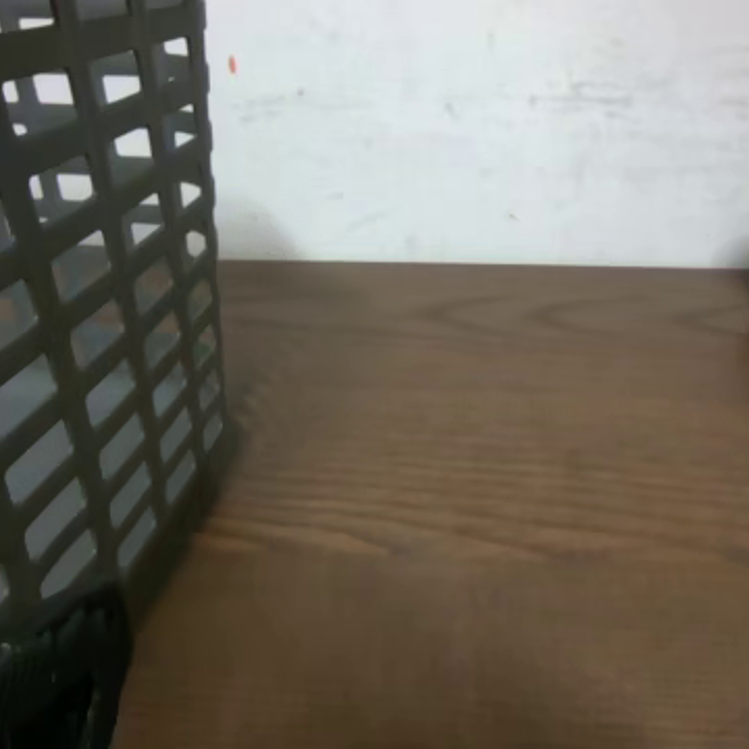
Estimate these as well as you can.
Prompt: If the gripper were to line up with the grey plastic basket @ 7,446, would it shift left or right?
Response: Left!

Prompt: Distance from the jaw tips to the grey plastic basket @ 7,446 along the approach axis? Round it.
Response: That'd be 8 centimetres.

